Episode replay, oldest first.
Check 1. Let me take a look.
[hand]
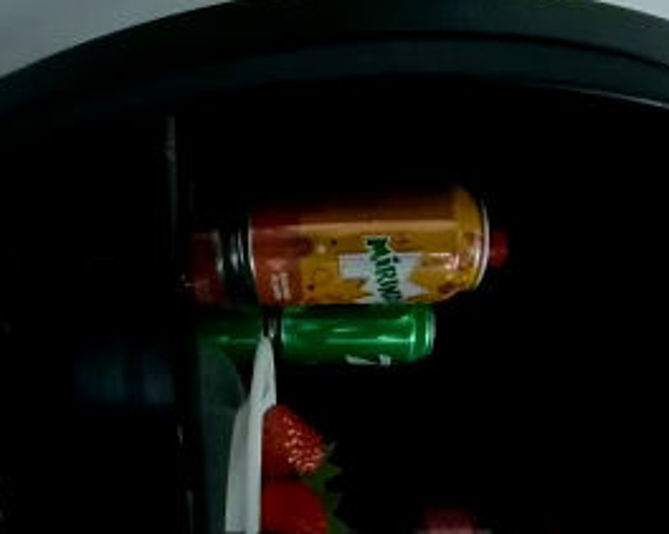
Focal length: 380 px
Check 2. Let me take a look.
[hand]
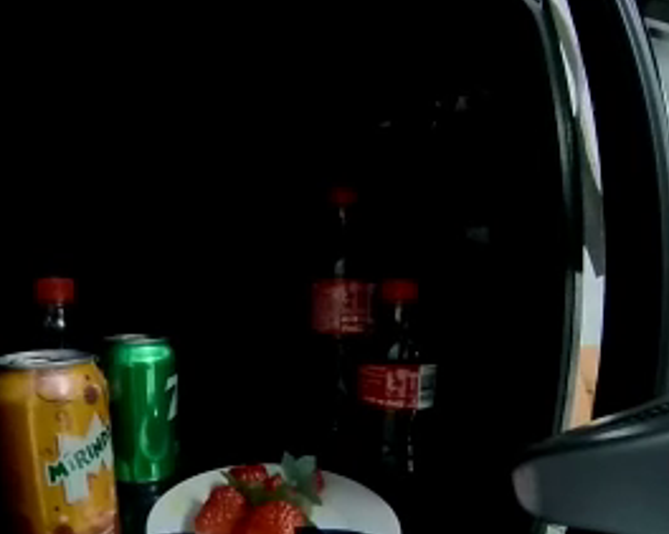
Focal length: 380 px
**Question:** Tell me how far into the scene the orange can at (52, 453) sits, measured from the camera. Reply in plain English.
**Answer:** 123 millimeters.

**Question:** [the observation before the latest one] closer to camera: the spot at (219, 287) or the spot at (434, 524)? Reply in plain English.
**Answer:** It's the spot at (219, 287).

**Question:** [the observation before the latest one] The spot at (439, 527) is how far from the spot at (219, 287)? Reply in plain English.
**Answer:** Somewhere around 246 millimeters.

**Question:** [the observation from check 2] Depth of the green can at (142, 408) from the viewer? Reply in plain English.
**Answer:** 222 millimeters, roughly.

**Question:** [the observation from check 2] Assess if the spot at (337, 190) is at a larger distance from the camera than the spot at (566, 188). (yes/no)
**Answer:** Yes.

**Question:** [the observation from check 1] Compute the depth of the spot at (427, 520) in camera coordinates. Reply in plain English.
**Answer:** Around 259 millimeters.

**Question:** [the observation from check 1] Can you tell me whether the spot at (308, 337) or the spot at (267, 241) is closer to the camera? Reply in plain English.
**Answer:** The spot at (267, 241) sits closer.

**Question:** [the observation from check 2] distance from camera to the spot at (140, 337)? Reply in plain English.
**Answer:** 236 millimeters from the camera.

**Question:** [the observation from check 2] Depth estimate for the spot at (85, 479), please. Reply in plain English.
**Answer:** The camera is 133 millimeters from the spot at (85, 479).

